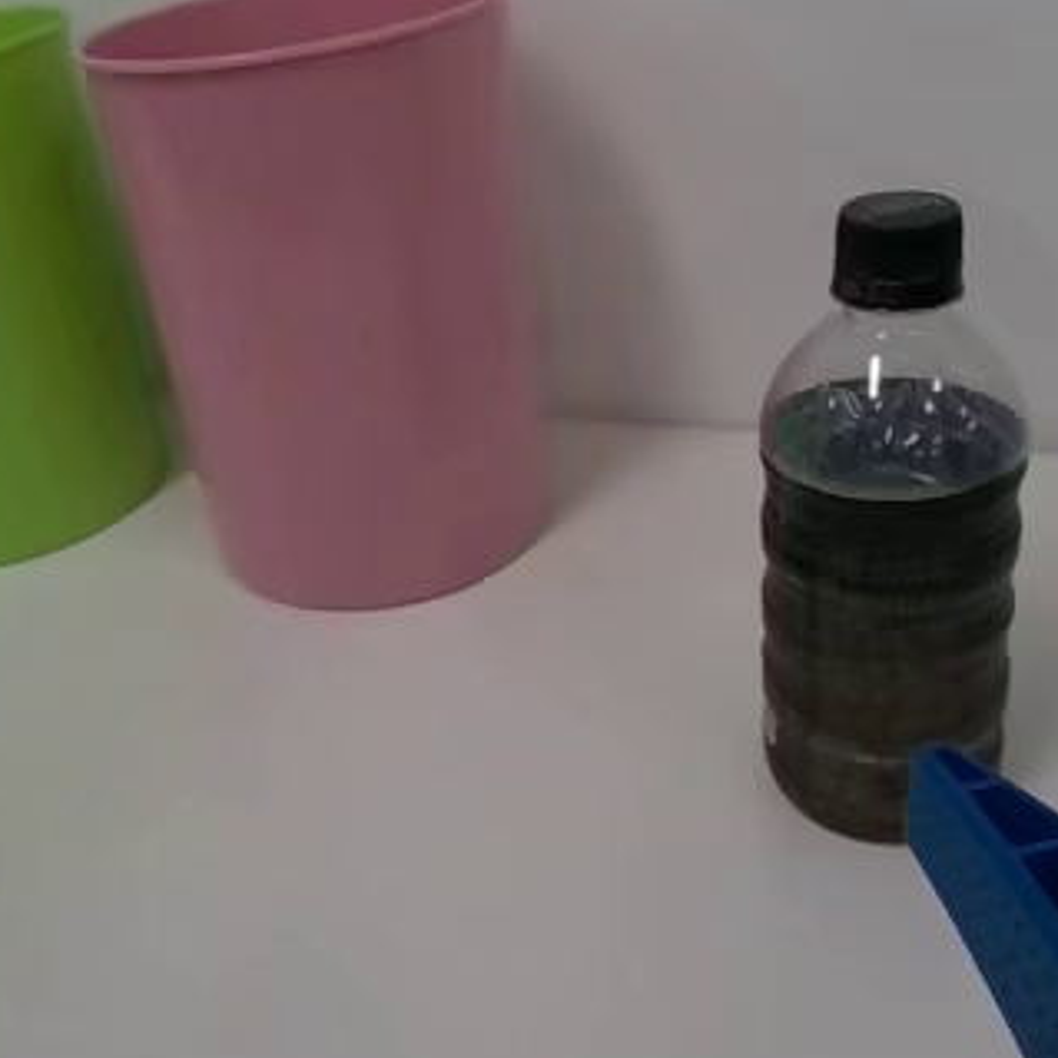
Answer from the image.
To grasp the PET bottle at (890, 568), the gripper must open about 6.6 centimetres.
